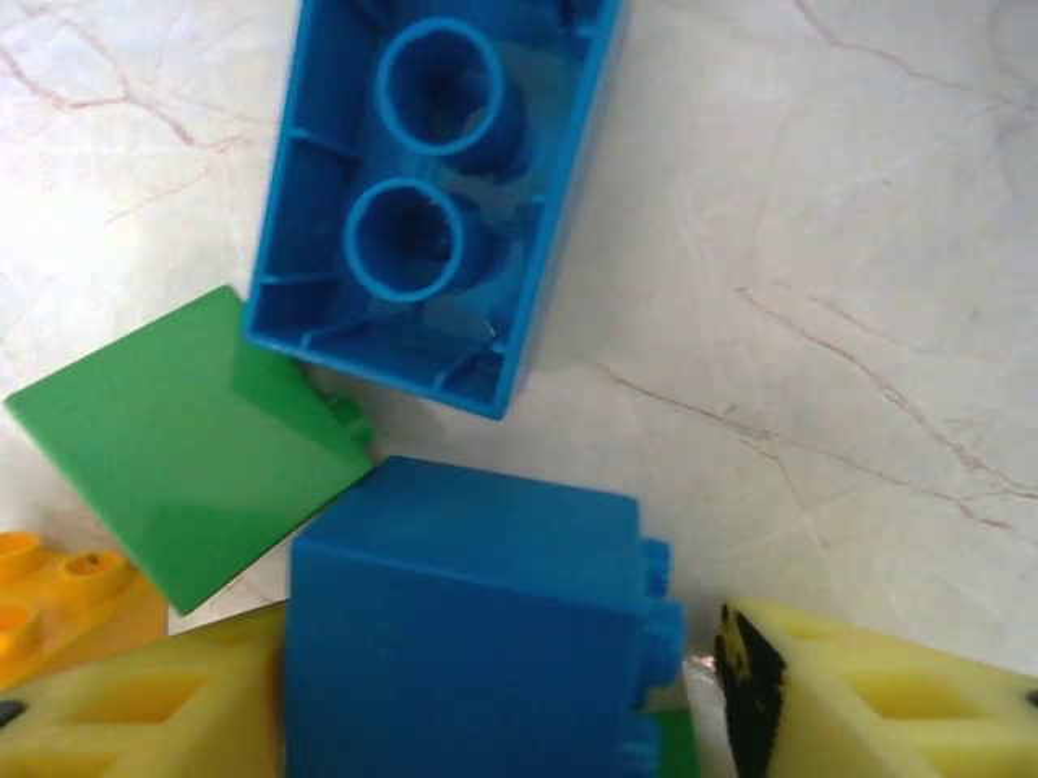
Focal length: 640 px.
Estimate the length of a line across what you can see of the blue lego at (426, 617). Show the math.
True size ~ 4.4 cm
Endpoints: (289, 617), (681, 617)
Apparent size = 681 - 289 = 392 px
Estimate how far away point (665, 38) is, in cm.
8.0
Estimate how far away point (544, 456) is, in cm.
9.4
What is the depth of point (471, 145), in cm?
6.6
